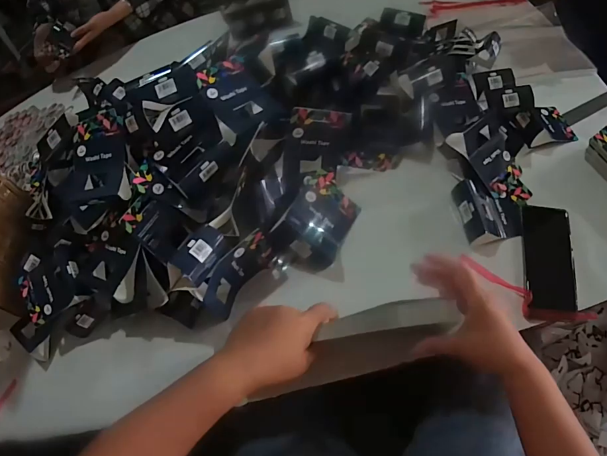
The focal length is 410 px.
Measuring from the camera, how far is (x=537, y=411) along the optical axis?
1.031 ft

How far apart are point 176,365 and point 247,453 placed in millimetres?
161

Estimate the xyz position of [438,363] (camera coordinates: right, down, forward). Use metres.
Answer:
(0.193, 0.190, 0.532)

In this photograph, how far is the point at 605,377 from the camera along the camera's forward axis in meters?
0.663

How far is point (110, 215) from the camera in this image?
0.525 m

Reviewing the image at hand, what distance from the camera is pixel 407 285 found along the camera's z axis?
494mm

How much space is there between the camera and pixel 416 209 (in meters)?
0.545

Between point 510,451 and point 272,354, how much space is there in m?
0.321

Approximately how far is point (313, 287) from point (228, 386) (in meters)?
0.196

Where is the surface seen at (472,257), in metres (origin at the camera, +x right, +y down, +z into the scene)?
(0.216, 0.034, 0.488)

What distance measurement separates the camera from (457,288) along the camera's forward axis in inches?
15.44

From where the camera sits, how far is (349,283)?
51.0 centimetres

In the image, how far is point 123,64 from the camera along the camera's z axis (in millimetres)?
843

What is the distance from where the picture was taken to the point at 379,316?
0.405 meters

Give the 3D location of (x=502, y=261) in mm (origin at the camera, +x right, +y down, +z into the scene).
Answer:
(259, 37, 485)
